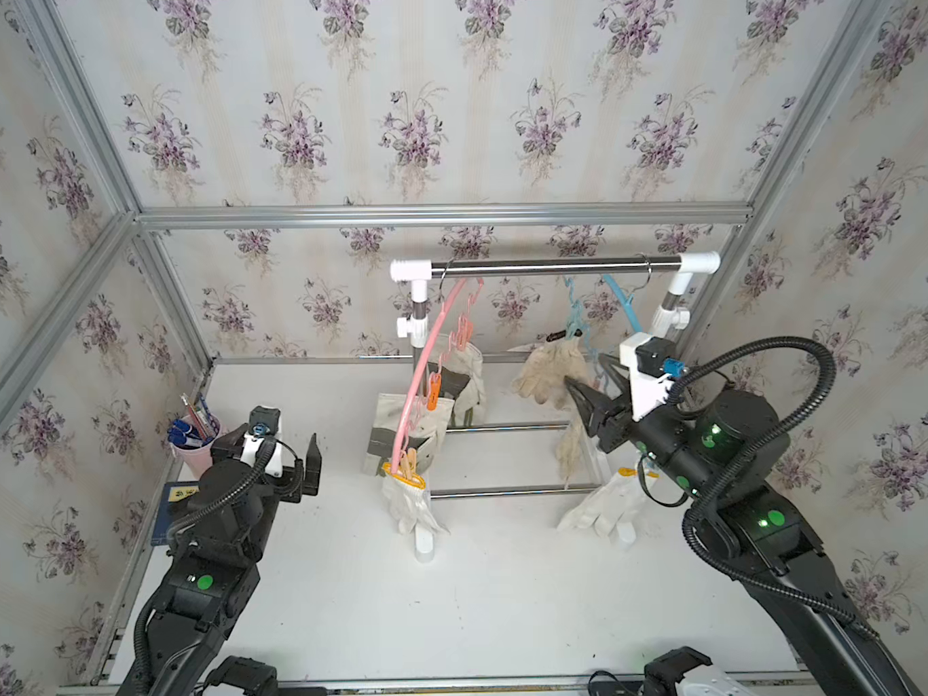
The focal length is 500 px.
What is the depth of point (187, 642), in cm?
47.3
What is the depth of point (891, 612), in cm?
72.6
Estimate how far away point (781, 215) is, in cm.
93.6
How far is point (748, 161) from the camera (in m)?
0.92
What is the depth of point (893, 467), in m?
0.73
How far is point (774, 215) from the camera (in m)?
0.95
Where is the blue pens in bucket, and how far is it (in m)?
(198, 428), 0.983 m
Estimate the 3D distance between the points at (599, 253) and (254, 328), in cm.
81.3
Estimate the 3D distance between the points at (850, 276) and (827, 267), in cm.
4.9
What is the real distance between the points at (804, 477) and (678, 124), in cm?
66.8
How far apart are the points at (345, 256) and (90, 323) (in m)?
0.49
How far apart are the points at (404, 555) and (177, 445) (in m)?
0.47
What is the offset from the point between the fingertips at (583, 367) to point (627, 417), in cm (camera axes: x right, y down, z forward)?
2.2, 6.3, -8.5
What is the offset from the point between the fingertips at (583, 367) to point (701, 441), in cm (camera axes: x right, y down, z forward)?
6.8, 8.4, -14.9
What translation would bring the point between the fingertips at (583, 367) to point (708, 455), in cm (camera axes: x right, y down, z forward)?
7.4, 9.8, -14.9
